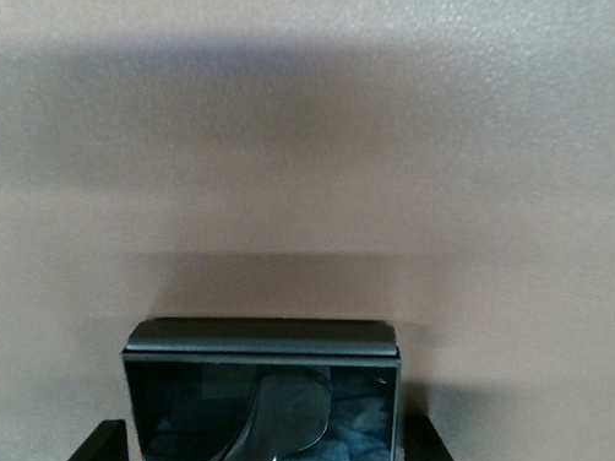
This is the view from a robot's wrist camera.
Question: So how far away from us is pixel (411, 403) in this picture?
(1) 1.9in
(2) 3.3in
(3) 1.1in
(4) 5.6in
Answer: (4)

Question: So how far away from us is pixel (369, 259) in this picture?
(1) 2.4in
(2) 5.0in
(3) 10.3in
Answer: (2)

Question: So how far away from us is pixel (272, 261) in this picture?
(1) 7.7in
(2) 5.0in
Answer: (2)

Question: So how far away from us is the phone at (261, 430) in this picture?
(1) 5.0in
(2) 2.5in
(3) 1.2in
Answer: (1)

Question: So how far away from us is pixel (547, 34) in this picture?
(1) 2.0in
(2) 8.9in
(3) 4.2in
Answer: (3)

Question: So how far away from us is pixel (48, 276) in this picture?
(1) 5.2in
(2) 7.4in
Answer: (1)

